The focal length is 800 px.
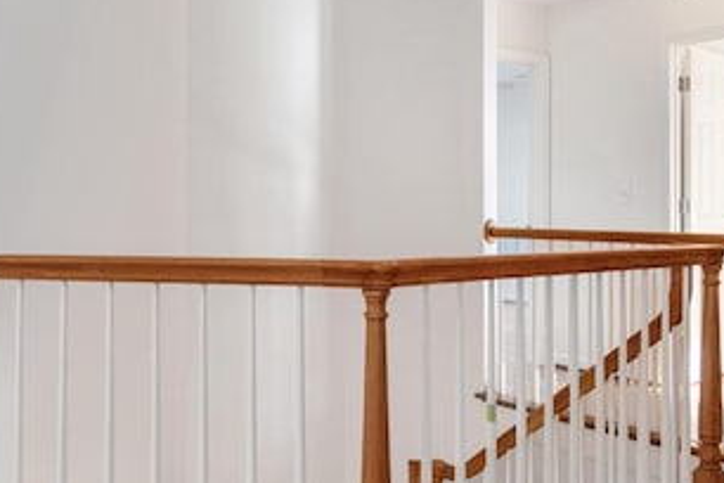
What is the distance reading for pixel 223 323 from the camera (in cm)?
388

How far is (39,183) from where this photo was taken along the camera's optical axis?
233 cm

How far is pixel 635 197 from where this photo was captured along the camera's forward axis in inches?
204

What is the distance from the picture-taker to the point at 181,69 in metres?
3.74

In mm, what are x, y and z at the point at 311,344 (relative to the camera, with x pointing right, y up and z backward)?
(-292, -563, -4431)

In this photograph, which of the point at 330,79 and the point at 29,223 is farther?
the point at 330,79

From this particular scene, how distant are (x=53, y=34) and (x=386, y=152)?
8.34 ft

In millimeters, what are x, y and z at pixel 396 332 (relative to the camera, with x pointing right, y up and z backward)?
(176, -510, -4596)

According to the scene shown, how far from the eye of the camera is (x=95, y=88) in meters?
2.73

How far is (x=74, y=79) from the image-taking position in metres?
2.56

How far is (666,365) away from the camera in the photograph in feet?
8.36

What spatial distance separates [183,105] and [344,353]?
170cm

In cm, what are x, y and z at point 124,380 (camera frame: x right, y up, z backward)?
(-86, -50, -282)

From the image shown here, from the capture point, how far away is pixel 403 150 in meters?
4.69

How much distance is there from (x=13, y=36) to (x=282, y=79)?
2.22m

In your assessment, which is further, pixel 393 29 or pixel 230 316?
pixel 393 29

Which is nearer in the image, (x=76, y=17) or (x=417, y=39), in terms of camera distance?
(x=76, y=17)

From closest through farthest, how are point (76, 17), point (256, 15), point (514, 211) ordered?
point (76, 17)
point (256, 15)
point (514, 211)

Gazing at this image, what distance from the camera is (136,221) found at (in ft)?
10.2

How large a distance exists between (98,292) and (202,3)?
1.88 meters

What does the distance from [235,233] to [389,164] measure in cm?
111

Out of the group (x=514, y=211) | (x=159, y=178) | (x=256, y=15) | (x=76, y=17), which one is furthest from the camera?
(x=514, y=211)

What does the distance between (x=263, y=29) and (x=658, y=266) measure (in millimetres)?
2547
